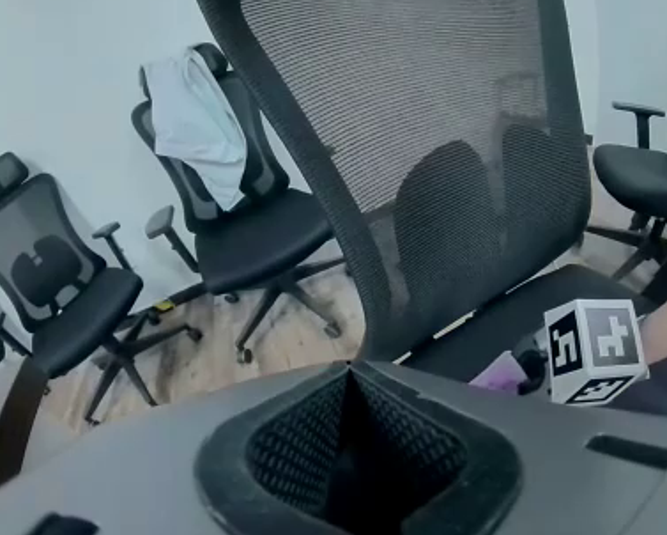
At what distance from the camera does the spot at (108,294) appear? Approximately 34.1 inches.
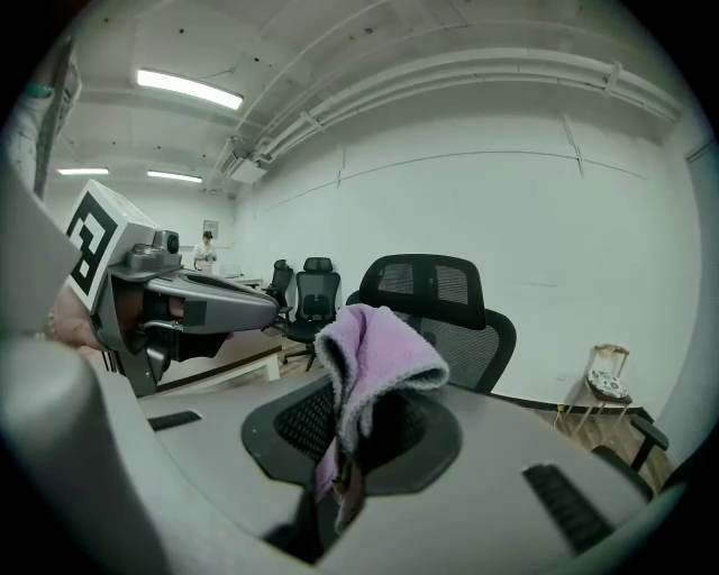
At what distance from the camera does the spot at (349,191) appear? Approximately 71.3 inches.
